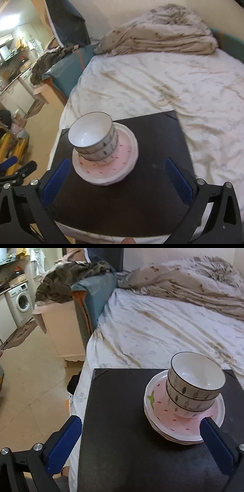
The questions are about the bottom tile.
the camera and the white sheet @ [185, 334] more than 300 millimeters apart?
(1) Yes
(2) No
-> 1
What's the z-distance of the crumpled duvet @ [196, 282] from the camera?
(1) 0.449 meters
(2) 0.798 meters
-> 2
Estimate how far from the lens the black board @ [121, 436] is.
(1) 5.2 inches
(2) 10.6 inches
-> 2
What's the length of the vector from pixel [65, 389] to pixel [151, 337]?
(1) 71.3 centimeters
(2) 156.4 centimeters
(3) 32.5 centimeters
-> 1
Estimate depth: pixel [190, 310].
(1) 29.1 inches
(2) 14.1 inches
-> 1
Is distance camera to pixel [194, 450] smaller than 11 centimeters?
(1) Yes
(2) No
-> 2
